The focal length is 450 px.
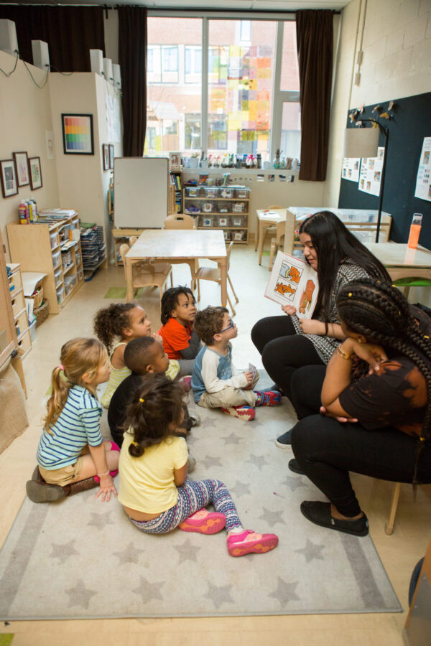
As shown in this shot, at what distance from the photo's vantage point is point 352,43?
220 inches

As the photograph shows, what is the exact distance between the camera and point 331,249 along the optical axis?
214cm

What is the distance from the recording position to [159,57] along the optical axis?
659cm

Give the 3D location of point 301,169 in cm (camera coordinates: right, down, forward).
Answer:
(128, -229, 678)

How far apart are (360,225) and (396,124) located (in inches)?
37.9

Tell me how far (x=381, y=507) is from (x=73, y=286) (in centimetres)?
367

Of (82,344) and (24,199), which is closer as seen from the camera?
(82,344)

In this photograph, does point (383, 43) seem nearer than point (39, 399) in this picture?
No

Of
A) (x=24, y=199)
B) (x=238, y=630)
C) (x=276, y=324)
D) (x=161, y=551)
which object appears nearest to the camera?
(x=238, y=630)

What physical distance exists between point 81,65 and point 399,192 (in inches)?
181

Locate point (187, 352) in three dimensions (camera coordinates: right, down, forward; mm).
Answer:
(-176, 190, 2891)

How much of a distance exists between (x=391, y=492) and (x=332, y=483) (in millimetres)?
509

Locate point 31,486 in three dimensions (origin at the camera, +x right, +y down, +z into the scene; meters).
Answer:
(-0.77, 0.68, 1.90)

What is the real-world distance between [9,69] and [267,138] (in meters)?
4.02

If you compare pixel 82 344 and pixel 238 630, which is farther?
pixel 82 344

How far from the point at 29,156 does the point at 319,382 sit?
12.5ft

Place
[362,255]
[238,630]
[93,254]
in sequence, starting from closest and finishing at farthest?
[238,630] < [362,255] < [93,254]

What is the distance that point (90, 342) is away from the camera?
184cm

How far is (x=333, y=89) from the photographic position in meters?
6.38

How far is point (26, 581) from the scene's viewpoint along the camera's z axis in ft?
5.19

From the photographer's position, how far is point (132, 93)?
20.9 ft

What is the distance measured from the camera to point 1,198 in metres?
3.81

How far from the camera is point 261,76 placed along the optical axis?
6.65m
